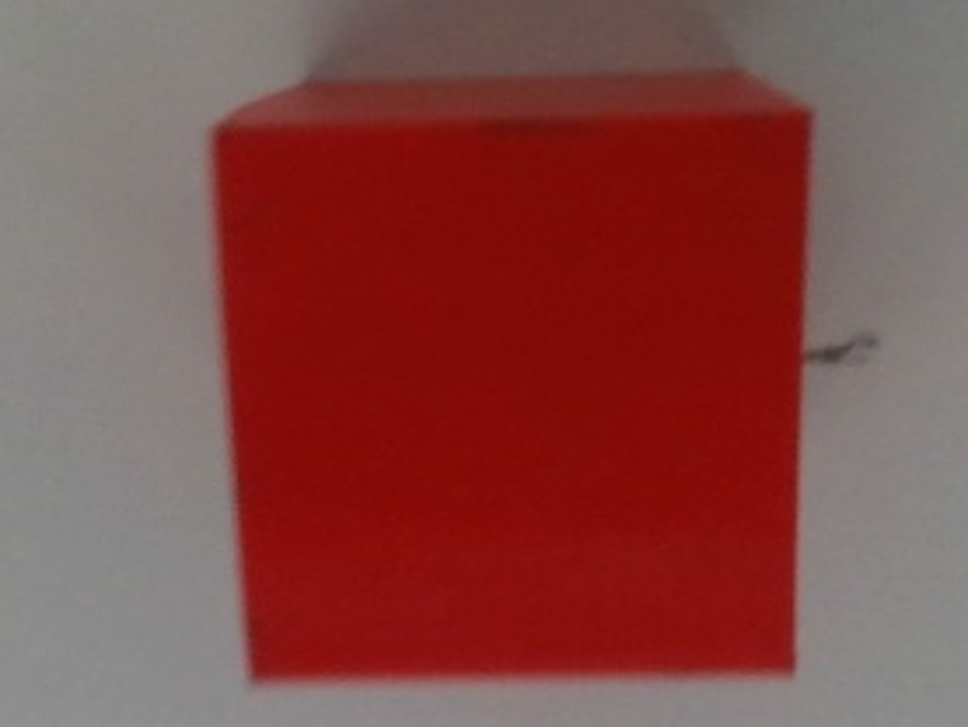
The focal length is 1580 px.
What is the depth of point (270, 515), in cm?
13.7
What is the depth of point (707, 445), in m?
0.135
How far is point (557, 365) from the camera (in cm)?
13.3
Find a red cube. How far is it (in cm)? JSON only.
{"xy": [511, 389], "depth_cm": 13.3}
